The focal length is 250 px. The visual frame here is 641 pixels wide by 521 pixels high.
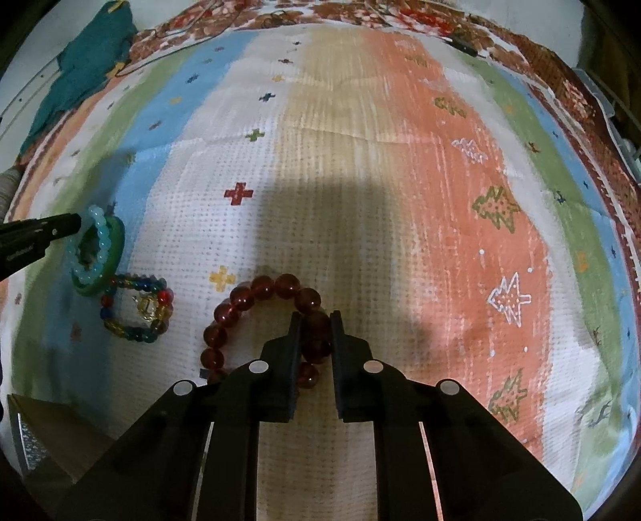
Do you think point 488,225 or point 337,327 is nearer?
point 337,327

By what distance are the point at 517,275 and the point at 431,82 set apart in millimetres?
252

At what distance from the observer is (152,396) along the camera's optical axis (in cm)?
10.7

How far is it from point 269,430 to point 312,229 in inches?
4.51

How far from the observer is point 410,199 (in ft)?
0.495

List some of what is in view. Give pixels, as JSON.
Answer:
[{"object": "multicoloured glass bead bracelet", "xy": [136, 309]}, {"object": "large-bead bracelet", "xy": [257, 297]}]

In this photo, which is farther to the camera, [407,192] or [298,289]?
[407,192]

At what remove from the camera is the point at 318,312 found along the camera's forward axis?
120 mm

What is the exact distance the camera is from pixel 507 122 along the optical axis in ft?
0.688

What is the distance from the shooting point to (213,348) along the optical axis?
11.6cm

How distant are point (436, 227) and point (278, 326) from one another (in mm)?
113

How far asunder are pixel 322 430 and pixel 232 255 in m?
0.108

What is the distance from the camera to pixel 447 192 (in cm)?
15.4

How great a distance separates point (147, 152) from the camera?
182 mm

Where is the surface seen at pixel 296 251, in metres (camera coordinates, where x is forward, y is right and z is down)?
(0.139, -0.013, -0.006)

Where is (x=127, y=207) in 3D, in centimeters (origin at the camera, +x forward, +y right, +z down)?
(15.8, -16.3, -4.6)

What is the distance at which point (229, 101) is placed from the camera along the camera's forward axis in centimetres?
20.1

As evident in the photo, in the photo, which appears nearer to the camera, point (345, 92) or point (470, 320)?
point (470, 320)
